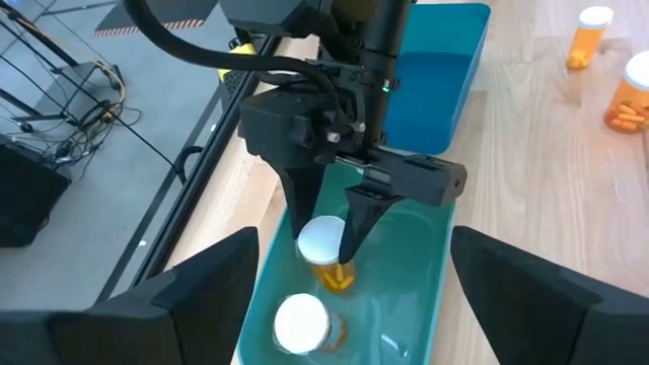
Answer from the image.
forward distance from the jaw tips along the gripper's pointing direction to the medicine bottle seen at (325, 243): 138 mm
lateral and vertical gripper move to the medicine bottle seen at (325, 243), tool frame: 12 mm left; 80 mm down
